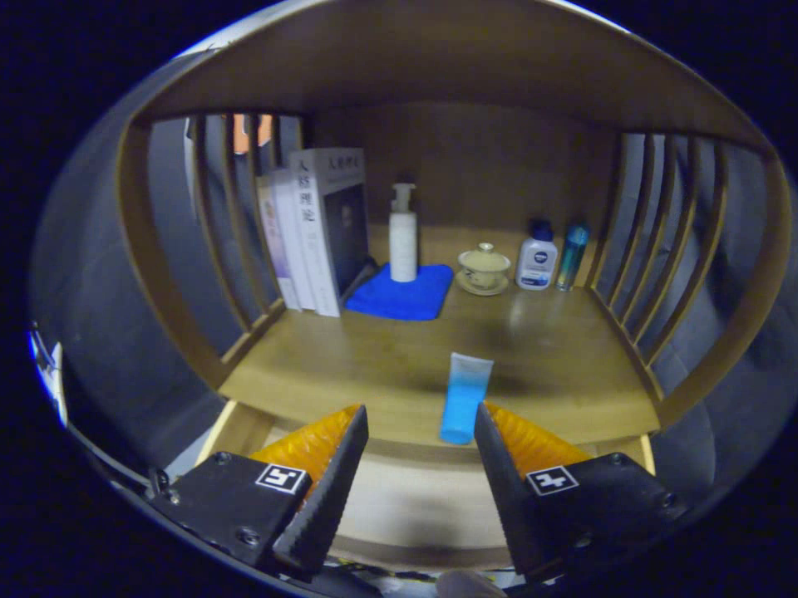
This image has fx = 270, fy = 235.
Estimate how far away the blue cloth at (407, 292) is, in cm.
41.4
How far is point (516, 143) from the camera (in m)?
0.334
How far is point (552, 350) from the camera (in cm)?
31.4
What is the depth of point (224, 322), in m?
1.010
